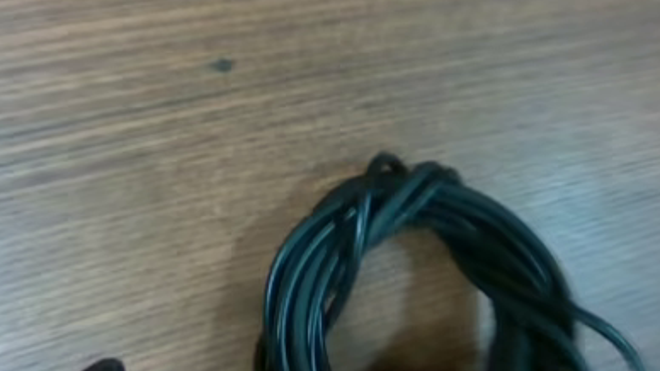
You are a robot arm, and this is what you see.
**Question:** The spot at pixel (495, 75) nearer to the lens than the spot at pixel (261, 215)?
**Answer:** No.

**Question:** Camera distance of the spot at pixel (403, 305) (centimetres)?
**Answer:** 16.1 cm.

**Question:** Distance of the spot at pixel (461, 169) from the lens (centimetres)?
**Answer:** 17.1 cm.

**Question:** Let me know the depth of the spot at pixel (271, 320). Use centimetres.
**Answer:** 13.7 cm.

